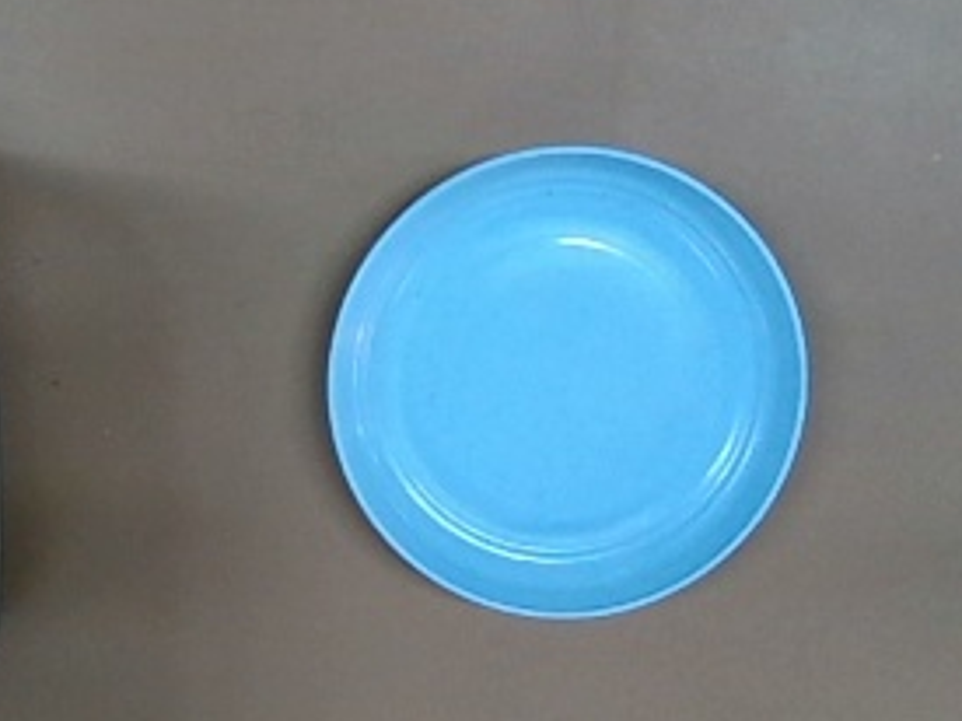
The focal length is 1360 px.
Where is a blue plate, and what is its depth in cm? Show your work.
Location: (568, 348)
Opposite edges: (330, 381), (806, 381)
Size in the image = 806 - 330 = 476 px
Real size ≈ 19.9 cm
Depth = focal length · real size / size in the image = 1360 · 19.9 / 476 = 56.9 cm
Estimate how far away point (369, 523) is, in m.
0.589
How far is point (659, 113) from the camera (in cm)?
57.0
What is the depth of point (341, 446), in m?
0.561
